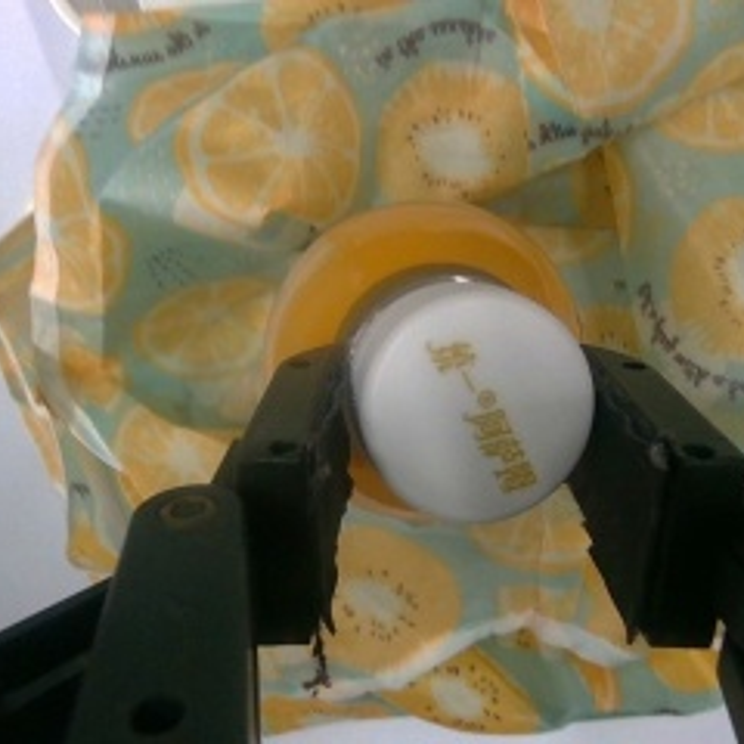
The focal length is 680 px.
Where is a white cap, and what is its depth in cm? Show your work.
Pixel: (472, 392)
Edge pixels: (461, 283), (487, 518)
Size in pixels = √((487 − 461)² + (518 − 283)²) = 236 px
Real size ≈ 3.1 cm
Distance from the camera = focal length × real size / size in pixels = 680 × 3.1 / 236 = 8.9 cm
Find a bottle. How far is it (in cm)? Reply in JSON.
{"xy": [410, 317], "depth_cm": 8.8}
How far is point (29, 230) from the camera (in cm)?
18.7
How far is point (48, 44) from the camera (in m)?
0.22
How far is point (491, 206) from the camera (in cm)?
20.8
